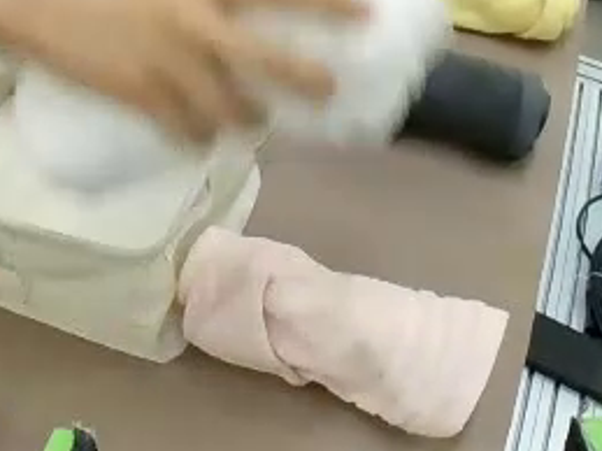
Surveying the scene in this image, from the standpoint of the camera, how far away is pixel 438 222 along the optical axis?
75.8 cm

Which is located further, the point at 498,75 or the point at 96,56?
the point at 498,75

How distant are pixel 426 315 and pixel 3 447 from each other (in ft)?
1.081

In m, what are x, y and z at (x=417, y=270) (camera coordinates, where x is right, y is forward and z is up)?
(0.100, 0.723, -0.039)

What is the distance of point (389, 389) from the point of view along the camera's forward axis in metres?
0.591

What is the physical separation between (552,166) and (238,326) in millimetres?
390

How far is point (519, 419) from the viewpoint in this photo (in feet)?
2.649

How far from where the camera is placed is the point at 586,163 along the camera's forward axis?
40.54 inches

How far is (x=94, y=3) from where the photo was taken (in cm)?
38.2

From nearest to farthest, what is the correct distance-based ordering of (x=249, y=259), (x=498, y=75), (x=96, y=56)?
(x=96, y=56)
(x=249, y=259)
(x=498, y=75)

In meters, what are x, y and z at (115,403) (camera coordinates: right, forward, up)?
(-0.142, 0.622, -0.135)

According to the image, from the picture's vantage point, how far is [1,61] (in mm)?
735

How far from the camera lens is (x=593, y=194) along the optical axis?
0.996 m

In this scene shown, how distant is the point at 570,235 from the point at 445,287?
30.6 centimetres

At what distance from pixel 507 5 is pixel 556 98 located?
0.116 m

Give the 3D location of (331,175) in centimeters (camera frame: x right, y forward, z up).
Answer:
(2.8, 77.6, 4.6)

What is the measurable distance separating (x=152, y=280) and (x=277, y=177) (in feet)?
0.734

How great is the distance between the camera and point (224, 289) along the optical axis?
1.981 ft

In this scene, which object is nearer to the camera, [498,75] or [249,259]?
[249,259]

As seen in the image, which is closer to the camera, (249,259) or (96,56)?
(96,56)

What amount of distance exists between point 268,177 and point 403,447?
277mm

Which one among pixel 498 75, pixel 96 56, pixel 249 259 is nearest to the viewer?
pixel 96 56

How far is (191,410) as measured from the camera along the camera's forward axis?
0.625 metres
